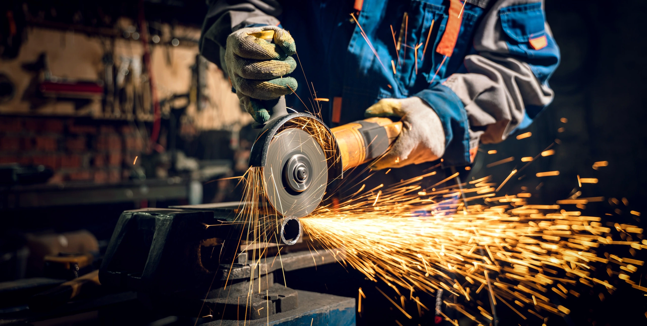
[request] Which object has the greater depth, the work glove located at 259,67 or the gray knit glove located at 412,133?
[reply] The gray knit glove, it's more distant.
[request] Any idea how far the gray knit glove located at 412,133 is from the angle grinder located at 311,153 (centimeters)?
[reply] About 19.5 centimeters.
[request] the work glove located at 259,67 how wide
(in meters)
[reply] It's about 0.127 meters across.
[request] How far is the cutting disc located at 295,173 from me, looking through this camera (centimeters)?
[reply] Maybe 54.5 centimeters.
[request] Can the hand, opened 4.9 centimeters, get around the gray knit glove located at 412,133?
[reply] No.
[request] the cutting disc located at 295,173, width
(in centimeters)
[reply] 11.1 centimeters or so.
